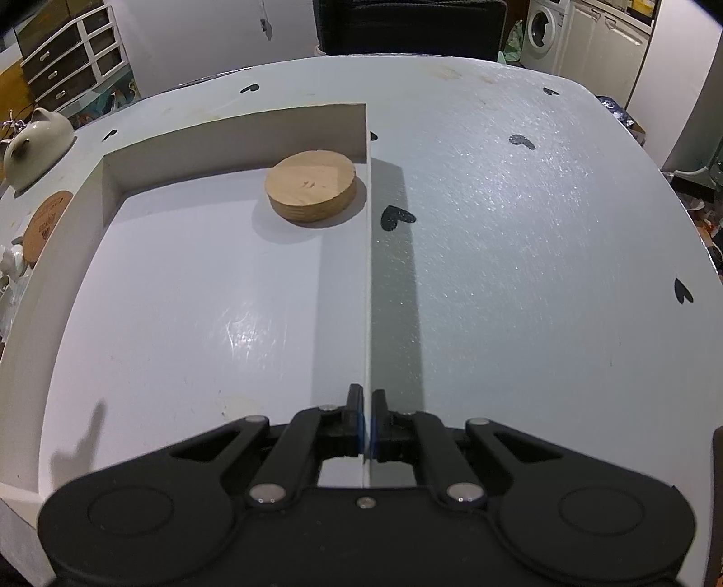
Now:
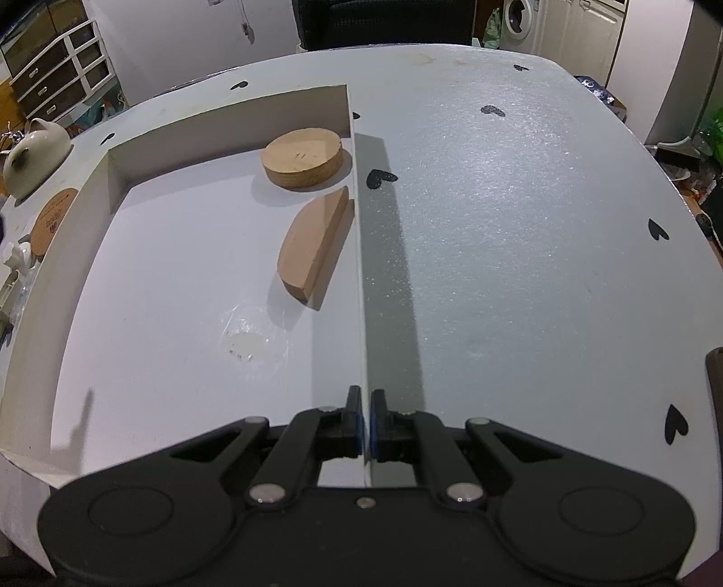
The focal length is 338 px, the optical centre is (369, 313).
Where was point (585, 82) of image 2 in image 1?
[606, 103]
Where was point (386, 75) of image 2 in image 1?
[408, 89]
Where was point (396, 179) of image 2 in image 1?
[413, 219]
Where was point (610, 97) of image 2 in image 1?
[630, 120]
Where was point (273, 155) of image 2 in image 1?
[278, 181]
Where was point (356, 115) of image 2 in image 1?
[373, 136]
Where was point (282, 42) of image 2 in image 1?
[300, 41]
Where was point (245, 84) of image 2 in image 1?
[256, 87]
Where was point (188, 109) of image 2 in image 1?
[194, 111]
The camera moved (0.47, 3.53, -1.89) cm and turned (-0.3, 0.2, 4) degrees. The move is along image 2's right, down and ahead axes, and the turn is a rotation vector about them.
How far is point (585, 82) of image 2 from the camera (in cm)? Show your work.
In image 1: (606, 103)
Lens distortion: too large to triangulate
Depth by eye ≈ 109.4 cm
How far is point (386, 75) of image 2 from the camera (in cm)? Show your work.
In image 1: (408, 89)
Lens distortion: too large to triangulate
Depth by eye ≈ 35.3 cm
